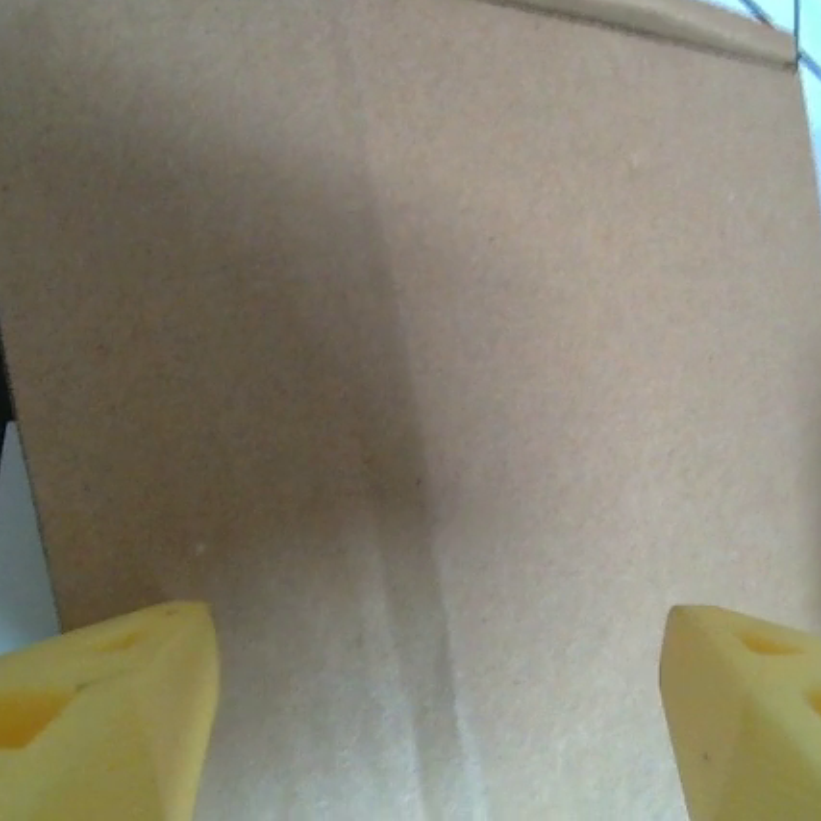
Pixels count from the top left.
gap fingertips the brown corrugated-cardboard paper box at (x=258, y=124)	8 centimeters
